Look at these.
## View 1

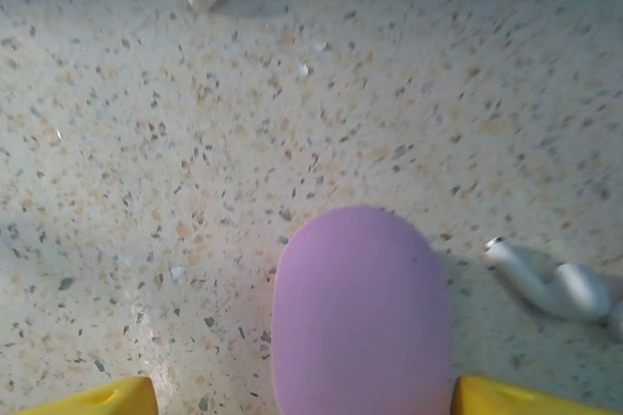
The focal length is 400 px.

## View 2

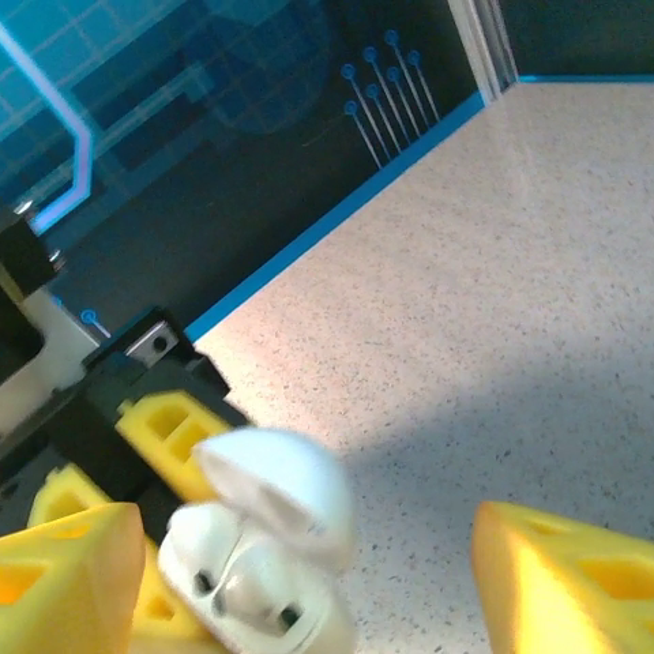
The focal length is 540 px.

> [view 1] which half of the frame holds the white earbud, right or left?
Right
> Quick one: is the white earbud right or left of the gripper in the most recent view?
Left
